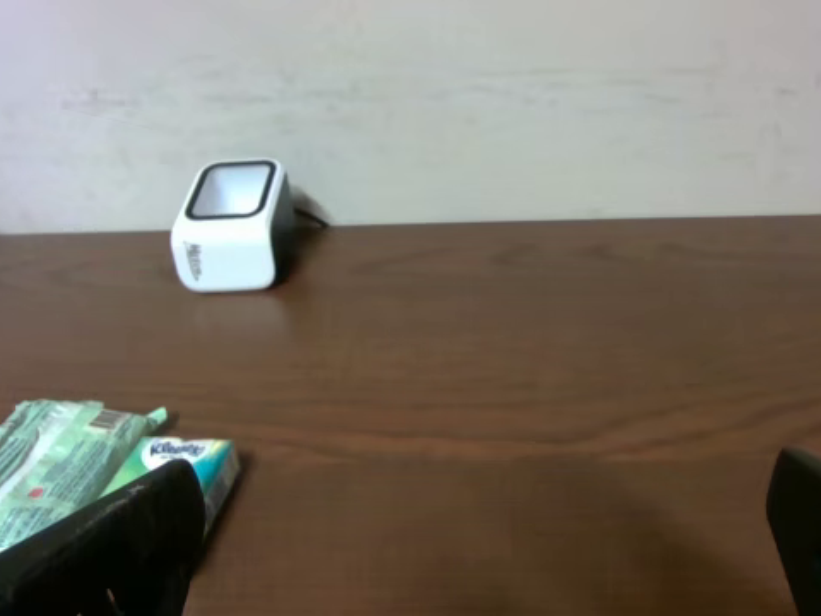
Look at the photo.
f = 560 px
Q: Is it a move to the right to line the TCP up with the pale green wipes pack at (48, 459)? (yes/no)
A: No
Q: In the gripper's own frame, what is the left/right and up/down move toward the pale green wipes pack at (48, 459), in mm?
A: 223 millimetres left, then 120 millimetres down
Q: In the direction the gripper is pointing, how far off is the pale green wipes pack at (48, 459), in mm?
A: 154 millimetres
